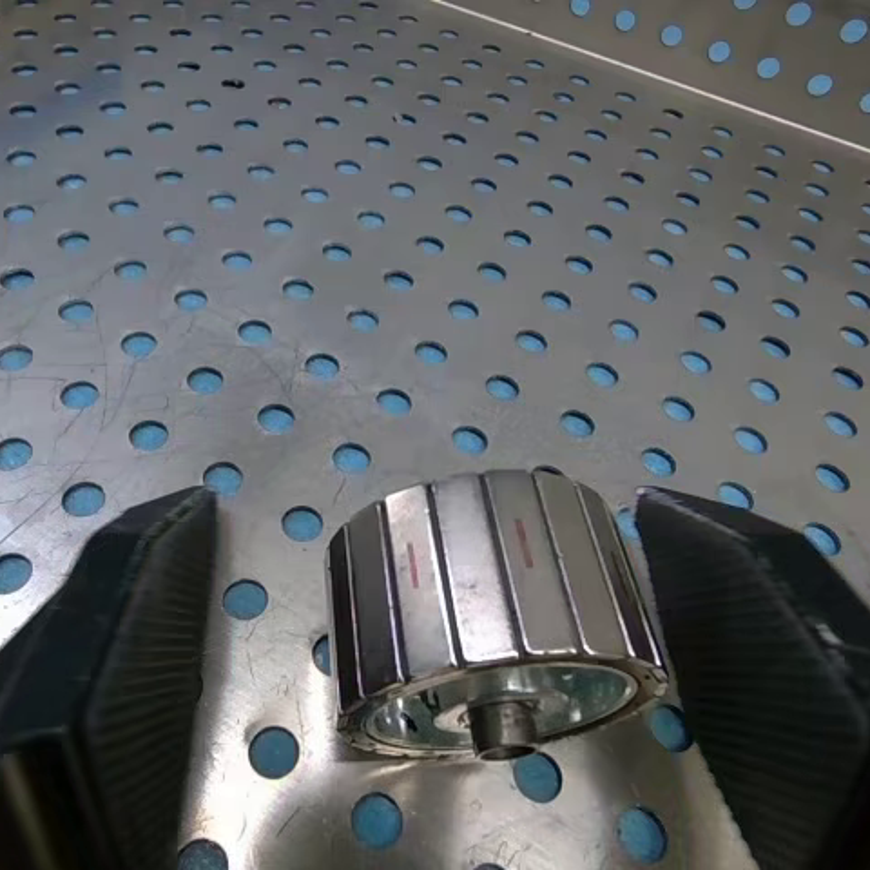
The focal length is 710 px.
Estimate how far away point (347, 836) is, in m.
0.086
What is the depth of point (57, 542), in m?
0.104
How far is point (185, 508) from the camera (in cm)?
9.6
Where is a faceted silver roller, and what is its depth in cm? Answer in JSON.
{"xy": [490, 626], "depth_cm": 7.6}
